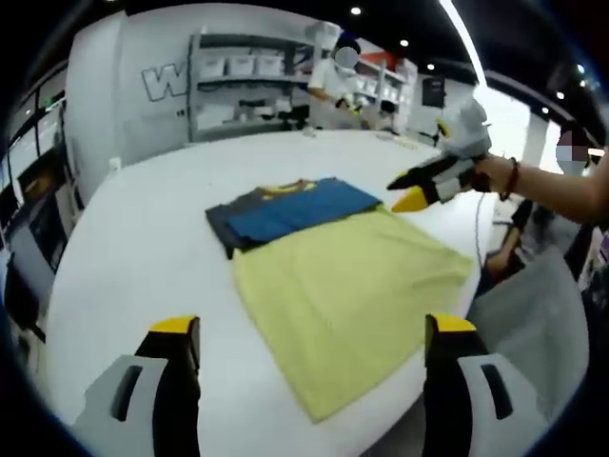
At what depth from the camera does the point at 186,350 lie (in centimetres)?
6.5

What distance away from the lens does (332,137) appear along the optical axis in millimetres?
1111

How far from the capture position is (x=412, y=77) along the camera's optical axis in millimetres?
3563

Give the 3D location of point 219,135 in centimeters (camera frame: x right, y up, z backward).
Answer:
(-109.5, 112.6, -211.4)

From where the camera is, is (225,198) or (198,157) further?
(198,157)

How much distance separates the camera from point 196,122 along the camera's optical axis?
1.64m

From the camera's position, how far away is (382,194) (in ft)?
1.66

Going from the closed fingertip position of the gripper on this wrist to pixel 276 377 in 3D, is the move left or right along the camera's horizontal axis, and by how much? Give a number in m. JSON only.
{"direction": "left", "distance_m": 0.029}

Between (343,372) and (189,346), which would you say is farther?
(343,372)

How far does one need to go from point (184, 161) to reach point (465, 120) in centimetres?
86.0

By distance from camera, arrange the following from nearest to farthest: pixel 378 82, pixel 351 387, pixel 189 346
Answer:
pixel 189 346 → pixel 351 387 → pixel 378 82

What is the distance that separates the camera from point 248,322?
8.14 inches

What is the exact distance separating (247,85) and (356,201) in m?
2.77

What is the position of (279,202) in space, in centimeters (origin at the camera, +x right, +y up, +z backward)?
(-6.1, 5.3, -41.3)

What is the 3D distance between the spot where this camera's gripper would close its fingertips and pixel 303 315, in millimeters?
109

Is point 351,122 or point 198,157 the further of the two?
point 351,122

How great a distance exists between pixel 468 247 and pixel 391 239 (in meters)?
0.21

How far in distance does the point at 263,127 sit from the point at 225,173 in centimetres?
225.6

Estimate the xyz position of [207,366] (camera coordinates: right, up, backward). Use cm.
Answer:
(-10.5, -14.4, -15.4)

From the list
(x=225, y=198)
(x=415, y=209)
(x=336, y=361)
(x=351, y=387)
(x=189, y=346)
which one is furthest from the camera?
(x=225, y=198)

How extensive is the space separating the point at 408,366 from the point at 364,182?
1.627 ft

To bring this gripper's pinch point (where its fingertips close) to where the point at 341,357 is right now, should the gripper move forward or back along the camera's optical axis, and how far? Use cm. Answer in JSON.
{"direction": "forward", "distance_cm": 5.5}

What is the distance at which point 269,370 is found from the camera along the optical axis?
163mm

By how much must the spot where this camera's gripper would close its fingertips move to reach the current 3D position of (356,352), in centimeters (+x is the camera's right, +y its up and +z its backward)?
(5.4, -8.4, -5.9)

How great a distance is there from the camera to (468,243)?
35.8 cm

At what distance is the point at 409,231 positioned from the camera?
0.37 metres

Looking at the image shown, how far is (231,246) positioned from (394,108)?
303.4 centimetres
